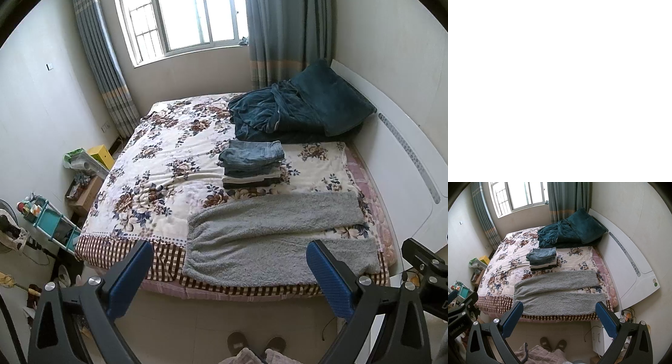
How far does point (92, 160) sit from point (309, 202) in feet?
6.450

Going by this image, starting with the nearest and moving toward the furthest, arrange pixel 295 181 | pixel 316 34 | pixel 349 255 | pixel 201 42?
pixel 349 255 → pixel 295 181 → pixel 316 34 → pixel 201 42

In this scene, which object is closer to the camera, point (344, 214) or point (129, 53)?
point (344, 214)

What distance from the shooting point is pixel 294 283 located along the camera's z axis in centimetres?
56.2

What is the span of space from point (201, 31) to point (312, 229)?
217.5 cm

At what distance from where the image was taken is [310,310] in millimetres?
1004

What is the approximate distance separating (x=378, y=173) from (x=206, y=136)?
116.1cm

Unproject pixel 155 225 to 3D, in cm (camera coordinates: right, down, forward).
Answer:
(-32.4, 20.4, 81.7)

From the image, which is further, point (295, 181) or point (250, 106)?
point (250, 106)

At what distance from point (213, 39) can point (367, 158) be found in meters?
1.923

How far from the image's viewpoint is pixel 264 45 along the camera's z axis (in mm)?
1471

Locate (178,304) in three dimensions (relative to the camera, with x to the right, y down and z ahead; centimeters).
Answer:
(-33.0, 87.4, 109.5)

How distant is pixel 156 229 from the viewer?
0.801 m

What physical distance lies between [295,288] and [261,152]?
60.4 cm

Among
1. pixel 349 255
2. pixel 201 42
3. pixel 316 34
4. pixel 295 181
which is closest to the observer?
pixel 349 255

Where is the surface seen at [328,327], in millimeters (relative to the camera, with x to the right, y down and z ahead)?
(742, 1057, 880)

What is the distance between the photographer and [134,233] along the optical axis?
80.0 centimetres

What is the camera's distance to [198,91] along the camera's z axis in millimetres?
1963

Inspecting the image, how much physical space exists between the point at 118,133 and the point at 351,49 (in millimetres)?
3009

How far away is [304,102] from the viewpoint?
1196 millimetres

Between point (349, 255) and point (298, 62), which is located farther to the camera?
point (298, 62)

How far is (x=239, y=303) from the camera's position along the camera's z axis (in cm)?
109.9

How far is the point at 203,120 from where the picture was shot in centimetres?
138.1
